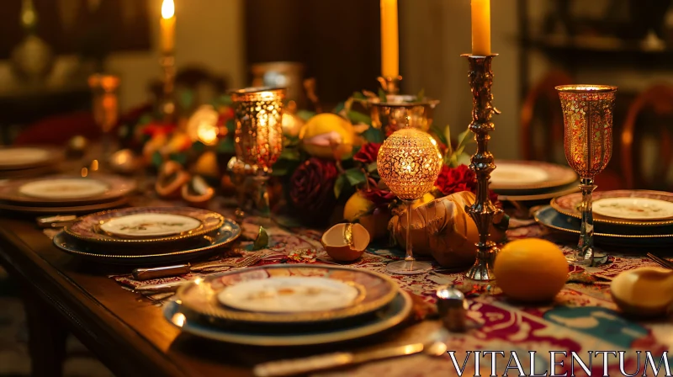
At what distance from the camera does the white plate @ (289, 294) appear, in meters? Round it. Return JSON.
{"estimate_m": 1.5}
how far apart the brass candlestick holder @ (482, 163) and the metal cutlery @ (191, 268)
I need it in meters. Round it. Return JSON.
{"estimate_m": 0.4}
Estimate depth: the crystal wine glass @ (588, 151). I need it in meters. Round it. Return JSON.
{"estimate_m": 1.7}
